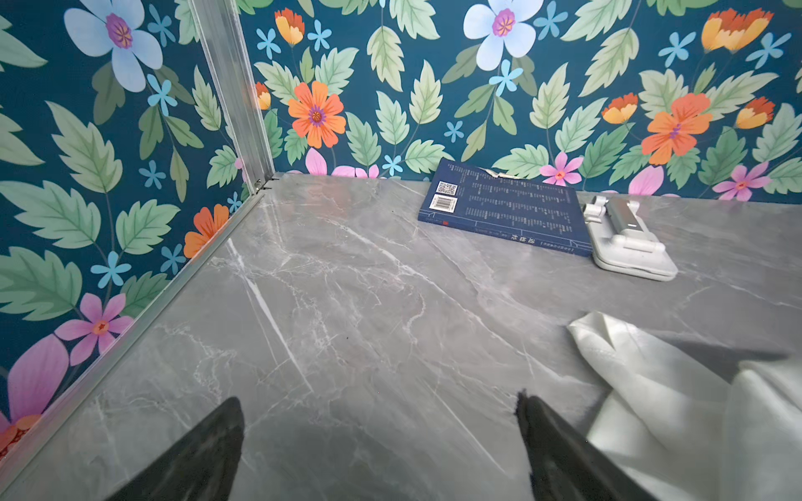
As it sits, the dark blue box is 1.6 centimetres tall.
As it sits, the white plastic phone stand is 2.6 centimetres tall.
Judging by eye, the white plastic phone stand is 27.4 centimetres from the camera.
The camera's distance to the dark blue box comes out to 36.5 centimetres.
